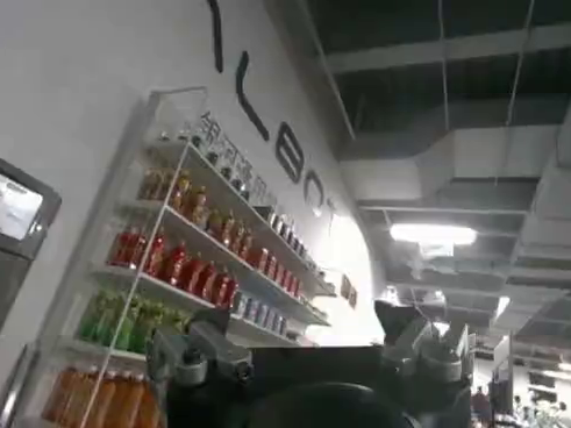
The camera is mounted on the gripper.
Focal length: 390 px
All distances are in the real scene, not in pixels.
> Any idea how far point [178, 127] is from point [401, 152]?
Estimated: 335.1 cm.
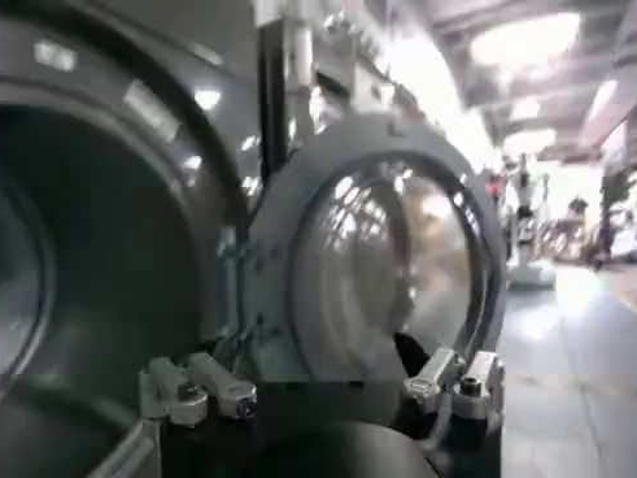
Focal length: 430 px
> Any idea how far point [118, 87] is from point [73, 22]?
Estimated: 6.9 cm.
